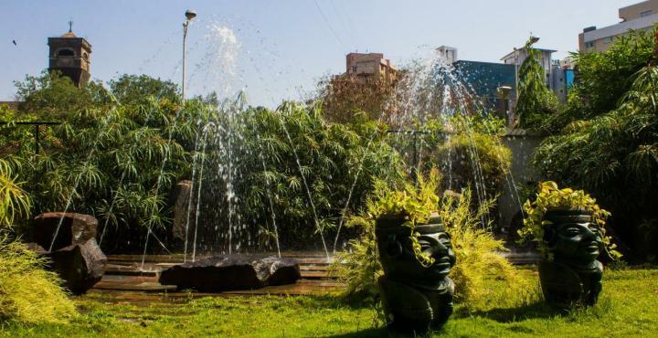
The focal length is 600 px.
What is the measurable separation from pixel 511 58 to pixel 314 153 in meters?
43.0

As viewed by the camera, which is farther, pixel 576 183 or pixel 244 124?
pixel 244 124

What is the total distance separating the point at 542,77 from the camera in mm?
18312

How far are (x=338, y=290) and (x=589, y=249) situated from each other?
2270 mm

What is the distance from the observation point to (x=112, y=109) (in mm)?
11031

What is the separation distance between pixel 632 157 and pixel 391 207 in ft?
18.0

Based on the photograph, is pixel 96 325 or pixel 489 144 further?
pixel 489 144

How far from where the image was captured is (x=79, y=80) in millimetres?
67688

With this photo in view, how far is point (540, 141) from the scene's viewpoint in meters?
13.8

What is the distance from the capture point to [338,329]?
4.36 meters

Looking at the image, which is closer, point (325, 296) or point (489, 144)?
point (325, 296)

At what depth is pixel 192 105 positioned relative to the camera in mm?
11656

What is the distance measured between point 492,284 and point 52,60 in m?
71.8

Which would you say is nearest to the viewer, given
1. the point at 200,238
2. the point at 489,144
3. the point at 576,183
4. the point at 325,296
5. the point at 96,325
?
the point at 96,325

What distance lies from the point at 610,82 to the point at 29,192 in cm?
1150

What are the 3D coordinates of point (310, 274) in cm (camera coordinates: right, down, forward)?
(-22, 124, 709)

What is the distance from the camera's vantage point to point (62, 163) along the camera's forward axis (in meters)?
10.1

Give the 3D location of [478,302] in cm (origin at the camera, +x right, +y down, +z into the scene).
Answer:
(126, 112, 506)

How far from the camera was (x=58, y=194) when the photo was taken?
9555mm

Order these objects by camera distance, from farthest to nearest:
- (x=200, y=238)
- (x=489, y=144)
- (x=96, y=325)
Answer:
(x=489, y=144), (x=200, y=238), (x=96, y=325)

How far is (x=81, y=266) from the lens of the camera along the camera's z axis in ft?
18.9

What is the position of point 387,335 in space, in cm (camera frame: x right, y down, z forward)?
(39, 110, 396)

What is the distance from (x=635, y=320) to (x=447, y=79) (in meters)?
24.7
